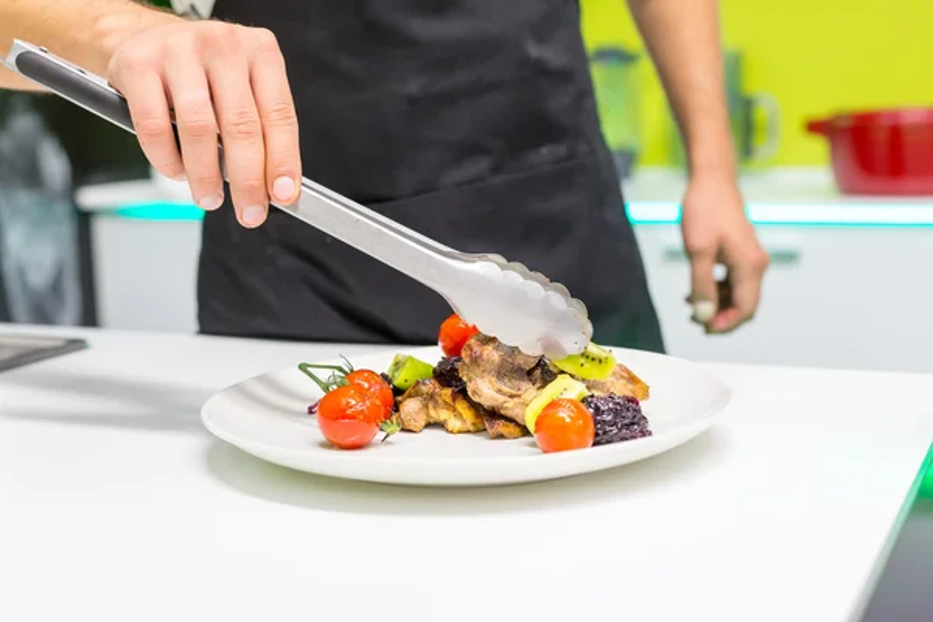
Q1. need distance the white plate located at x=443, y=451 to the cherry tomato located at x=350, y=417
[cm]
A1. 5.6 centimeters.

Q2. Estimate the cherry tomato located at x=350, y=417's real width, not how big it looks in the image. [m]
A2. 0.036 meters.

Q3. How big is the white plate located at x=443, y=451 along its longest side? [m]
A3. 0.292 meters.

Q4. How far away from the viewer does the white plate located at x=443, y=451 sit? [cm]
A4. 105.1 centimeters.

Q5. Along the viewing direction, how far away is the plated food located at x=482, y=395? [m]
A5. 1.068 meters.

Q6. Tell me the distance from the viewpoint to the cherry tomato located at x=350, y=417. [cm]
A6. 104.2 centimeters.

